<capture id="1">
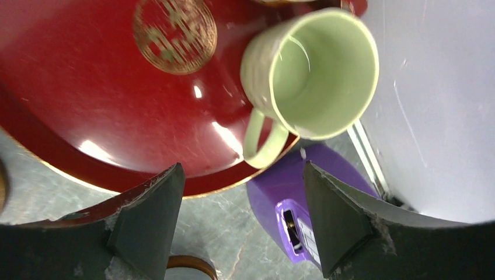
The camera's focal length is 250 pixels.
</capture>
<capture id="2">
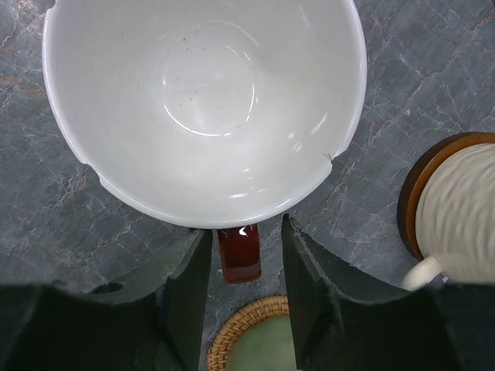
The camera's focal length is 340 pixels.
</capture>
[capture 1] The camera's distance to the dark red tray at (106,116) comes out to 22.3 cm.
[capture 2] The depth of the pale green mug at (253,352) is 20.7 cm.
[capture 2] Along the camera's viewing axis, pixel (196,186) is 14.1 cm out.
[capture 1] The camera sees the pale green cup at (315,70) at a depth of 24.2 cm.
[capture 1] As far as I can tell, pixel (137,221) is 8.4 cm from the camera.
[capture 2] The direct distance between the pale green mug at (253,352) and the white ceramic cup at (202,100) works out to 15.5 cm.
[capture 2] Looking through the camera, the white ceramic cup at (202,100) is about 18.4 cm away.
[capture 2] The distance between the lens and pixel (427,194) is 22.3 cm.
